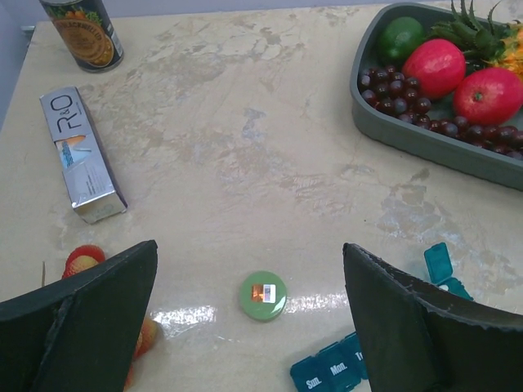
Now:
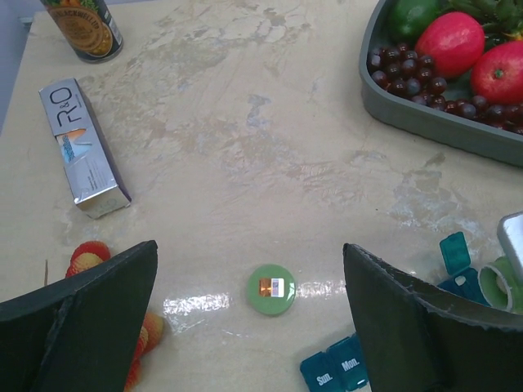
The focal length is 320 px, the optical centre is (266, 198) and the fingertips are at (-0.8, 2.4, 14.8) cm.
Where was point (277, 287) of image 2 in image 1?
[269, 293]
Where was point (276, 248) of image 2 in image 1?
[268, 256]
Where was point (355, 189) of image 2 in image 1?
[345, 201]
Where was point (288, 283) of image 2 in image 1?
[279, 290]
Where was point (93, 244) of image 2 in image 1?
[89, 248]
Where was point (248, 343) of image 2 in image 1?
[239, 348]
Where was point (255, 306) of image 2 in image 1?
[247, 312]
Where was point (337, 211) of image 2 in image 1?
[328, 221]
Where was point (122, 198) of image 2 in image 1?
[119, 203]
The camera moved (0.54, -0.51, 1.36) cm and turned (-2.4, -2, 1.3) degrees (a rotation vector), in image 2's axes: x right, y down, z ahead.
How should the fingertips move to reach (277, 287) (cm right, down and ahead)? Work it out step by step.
Same point in image 1: (269, 293)
Lens distortion: small
Corrected for the turn = (269, 293) rotated by (2.4, 2, -1.3) degrees = (282, 278)
Parallax in y = 278 - 287 = -9 px, too small to triangulate
Depth by eye: about 31.6 cm
Right of the camera = (x - centre x) * depth / focal length = (277 - 266) * 31.6 / 320 = 1.1 cm
Down from the camera = (y - centre y) * depth / focal length = (287 - 198) * 31.6 / 320 = 8.8 cm
From the fingertips = (right, down, depth) - fingertips = (1.1, 8.8, 31.6) - (-0.8, 2.4, 14.8) = (1.9, 6.4, 16.8) cm
Would the fingertips close on that exact spot? no
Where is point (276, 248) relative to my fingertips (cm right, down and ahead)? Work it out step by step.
Same point in image 1: (268, 256)
Lens distortion: small
Corrected for the turn = (268, 256) rotated by (2.4, 2, -1.3) degrees = (280, 242)
Parallax in y = 242 - 248 = -6 px, too small to triangulate
Depth by eye: about 35.1 cm
Right of the camera = (x - centre x) * depth / focal length = (276 - 266) * 35.1 / 320 = 1.1 cm
Down from the camera = (y - centre y) * depth / focal length = (248 - 198) * 35.1 / 320 = 5.5 cm
From the fingertips = (right, down, depth) - fingertips = (1.1, 5.5, 35.1) - (-0.8, 2.4, 14.8) = (1.9, 3.1, 20.3) cm
Would the fingertips close on that exact spot? no
